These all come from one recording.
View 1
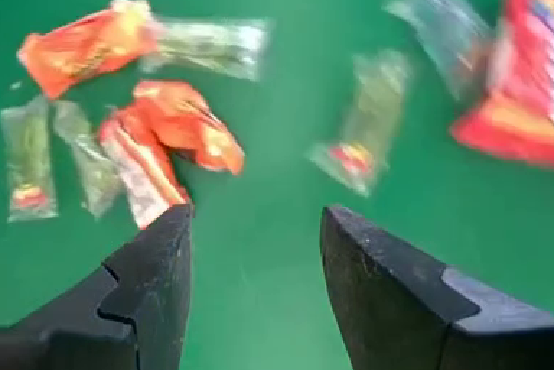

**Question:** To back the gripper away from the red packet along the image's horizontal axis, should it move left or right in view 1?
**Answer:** Right.

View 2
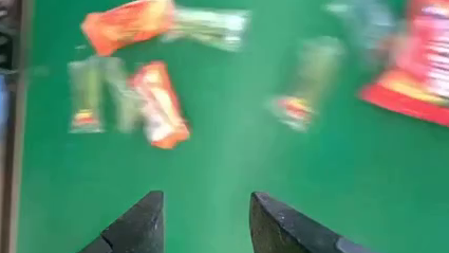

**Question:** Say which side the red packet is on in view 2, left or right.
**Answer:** Right.

